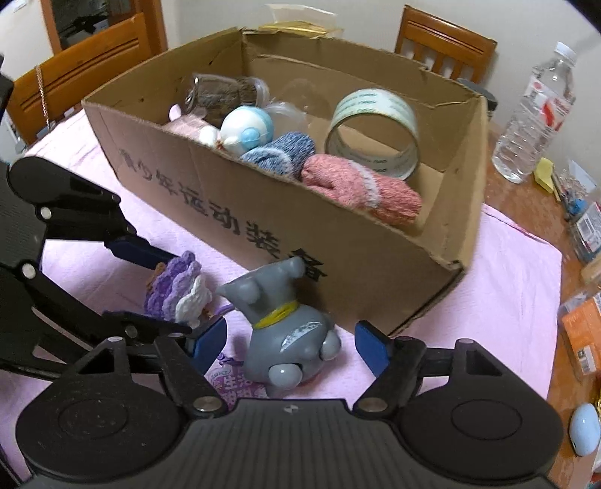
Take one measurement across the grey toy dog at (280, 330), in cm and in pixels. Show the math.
Physical size ~ 5.8 cm
Edges: (254, 270), (303, 381)
Size in the image = sqrt((303 - 254)**2 + (381 - 270)**2) = 121 px
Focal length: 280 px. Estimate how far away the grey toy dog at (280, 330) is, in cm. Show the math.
Depth = focal length * physical size / size in the image = 280 * 5.8 / 121 = 13.4 cm
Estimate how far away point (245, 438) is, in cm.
4.4
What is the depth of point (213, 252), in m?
0.21
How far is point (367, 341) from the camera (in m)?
0.12
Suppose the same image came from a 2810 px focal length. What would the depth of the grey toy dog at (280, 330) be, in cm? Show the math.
Depth = focal length * physical size / size in the image = 2810 * 5.8 / 121 = 134.7 cm
